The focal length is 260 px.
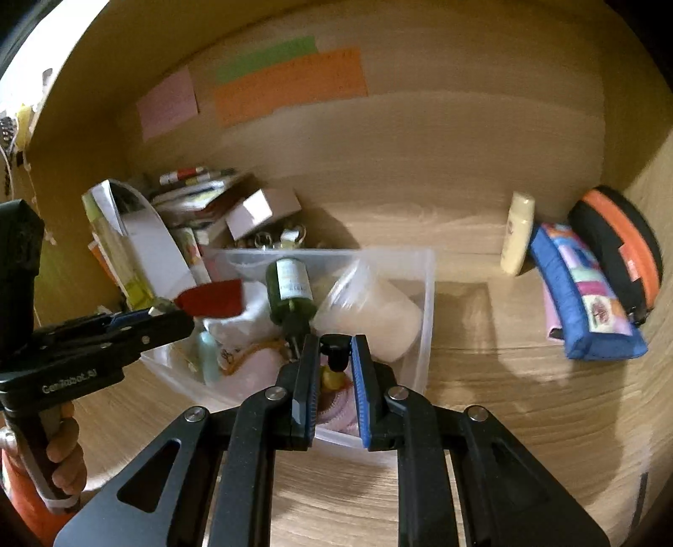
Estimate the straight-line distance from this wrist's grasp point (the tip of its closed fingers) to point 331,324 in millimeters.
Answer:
55

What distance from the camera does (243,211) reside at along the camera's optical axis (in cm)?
29.1

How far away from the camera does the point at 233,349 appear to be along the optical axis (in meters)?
0.18

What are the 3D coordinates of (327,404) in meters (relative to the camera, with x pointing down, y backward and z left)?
(0.086, -0.165, 0.003)

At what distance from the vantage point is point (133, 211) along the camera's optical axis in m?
0.26

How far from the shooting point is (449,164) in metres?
0.26

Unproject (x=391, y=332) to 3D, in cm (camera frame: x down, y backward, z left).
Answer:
(3.7, -17.6, -4.1)

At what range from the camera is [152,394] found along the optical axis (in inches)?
8.63

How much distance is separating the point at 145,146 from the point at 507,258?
1.941 ft

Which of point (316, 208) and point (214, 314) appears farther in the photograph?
point (316, 208)

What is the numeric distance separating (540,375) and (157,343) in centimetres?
29.6

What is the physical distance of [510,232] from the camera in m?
0.25

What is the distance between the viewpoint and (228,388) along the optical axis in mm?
168

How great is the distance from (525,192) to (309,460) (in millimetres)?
360

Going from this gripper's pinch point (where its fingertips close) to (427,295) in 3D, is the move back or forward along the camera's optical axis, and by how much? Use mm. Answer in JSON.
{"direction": "forward", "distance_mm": 40}

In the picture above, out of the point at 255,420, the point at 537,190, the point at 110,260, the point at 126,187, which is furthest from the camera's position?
the point at 110,260

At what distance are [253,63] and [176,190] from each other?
203mm

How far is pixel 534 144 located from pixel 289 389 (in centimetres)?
33.8

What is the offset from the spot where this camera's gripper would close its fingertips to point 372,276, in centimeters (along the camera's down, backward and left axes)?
(-3.9, -4.9, -2.7)

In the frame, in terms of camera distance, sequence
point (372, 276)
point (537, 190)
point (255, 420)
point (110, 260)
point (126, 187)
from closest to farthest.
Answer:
point (255, 420) < point (372, 276) < point (126, 187) < point (537, 190) < point (110, 260)

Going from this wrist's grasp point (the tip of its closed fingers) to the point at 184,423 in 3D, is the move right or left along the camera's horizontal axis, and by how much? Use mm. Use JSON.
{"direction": "left", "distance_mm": 46}

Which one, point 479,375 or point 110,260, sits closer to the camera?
point 479,375

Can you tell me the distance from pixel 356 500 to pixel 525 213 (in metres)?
0.30

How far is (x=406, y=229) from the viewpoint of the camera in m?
0.33

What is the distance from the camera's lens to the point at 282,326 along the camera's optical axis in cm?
20.7

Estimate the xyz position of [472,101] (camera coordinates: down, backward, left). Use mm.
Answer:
(-194, -202, -153)

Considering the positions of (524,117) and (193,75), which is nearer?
(524,117)
